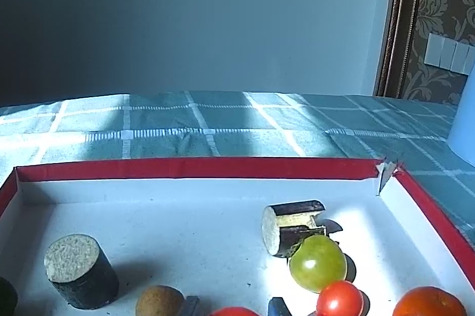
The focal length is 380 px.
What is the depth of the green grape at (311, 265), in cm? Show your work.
Real size ≈ 3.2 cm
Endpoints: (291, 276), (340, 250)
Apparent size = √((340 − 291)² + (276 − 250)²) = 55 px
Distance from the camera = focal length × real size / apparent size = 380 × 3.2 / 55 = 22.1 cm
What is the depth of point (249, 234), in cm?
26.6
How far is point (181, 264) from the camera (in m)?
0.235
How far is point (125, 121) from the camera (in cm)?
42.9
